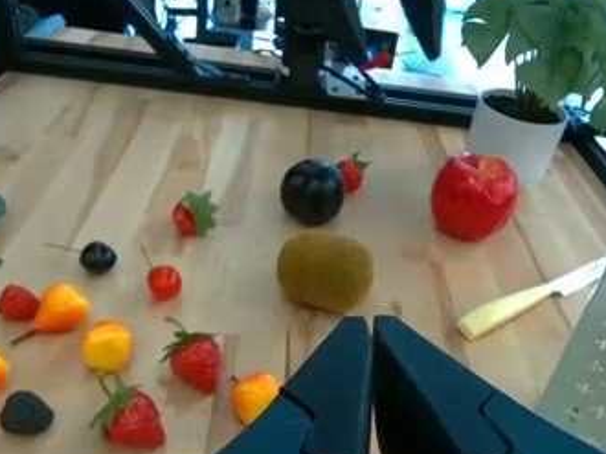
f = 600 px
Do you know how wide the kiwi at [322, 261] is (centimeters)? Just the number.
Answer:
7.1
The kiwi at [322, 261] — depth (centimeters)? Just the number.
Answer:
43.2
